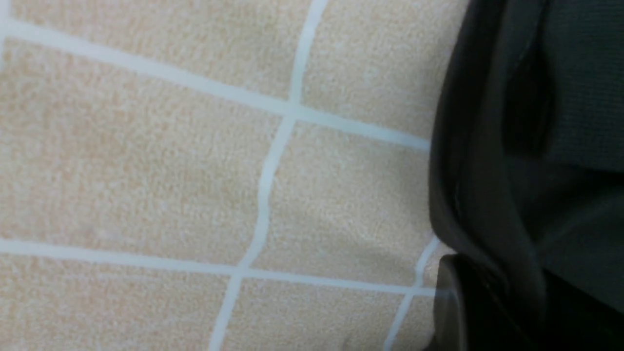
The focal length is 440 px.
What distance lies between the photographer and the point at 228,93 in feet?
0.274

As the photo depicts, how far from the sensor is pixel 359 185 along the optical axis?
0.340ft

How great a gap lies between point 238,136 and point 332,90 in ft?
0.071

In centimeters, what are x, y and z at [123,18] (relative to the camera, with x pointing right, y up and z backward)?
(-3.1, 2.6, -7.2)

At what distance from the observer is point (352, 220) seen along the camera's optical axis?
10.7 cm

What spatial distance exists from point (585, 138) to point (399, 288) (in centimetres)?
5.9

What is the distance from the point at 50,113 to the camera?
7.3 cm

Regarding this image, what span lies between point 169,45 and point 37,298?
0.054 m

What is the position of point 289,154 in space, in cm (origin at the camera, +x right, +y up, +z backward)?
(-0.5, 0.6, -9.4)

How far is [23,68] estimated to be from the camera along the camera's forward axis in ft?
0.228

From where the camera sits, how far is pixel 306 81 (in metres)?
0.089

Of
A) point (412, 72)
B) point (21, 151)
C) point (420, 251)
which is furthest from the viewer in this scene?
point (420, 251)

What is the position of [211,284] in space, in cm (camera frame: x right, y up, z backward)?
(-2.3, -2.3, -9.8)

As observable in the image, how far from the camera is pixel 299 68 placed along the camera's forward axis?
0.087 meters

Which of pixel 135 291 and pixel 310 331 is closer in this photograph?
pixel 135 291

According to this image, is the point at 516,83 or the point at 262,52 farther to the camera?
the point at 516,83

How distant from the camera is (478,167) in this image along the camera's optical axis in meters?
0.105

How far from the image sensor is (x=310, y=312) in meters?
0.113

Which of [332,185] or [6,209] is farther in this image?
[332,185]

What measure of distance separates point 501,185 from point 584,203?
28 mm

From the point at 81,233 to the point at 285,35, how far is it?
5.4 centimetres

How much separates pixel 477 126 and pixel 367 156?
0.089 feet

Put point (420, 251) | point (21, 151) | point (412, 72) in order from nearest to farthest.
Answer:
1. point (21, 151)
2. point (412, 72)
3. point (420, 251)
